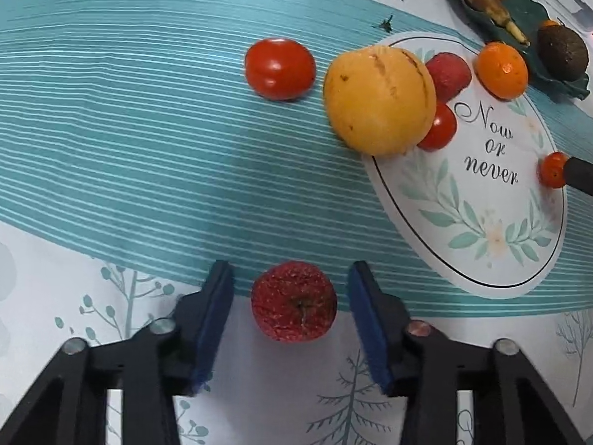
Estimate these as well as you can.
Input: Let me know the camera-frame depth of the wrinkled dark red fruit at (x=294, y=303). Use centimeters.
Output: 10 centimeters or so.
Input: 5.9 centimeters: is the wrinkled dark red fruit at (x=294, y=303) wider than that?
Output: no
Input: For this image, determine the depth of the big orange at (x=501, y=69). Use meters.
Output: Approximately 0.17 meters.
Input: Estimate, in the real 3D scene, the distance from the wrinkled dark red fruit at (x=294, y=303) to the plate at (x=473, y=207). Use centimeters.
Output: 12 centimeters or so.
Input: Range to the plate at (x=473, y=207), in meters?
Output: Looks like 0.16 meters.
